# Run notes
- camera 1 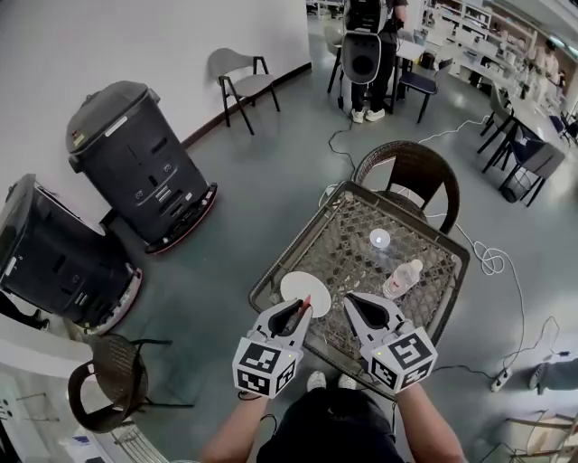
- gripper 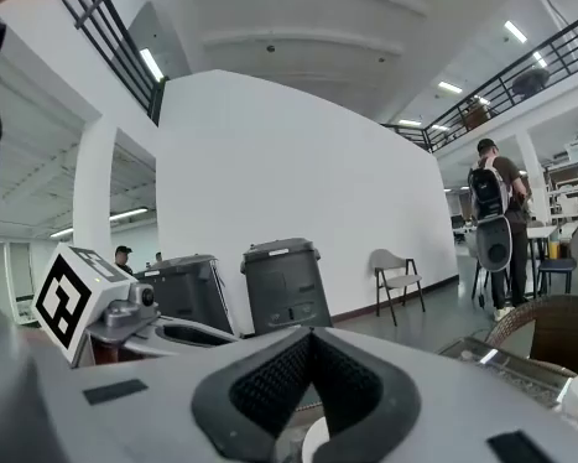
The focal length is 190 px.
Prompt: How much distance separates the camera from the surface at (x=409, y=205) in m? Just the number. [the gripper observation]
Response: 2.14

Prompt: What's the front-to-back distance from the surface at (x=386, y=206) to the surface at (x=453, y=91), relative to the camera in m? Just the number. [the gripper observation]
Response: 1.81

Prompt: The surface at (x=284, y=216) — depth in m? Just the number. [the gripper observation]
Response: 1.98

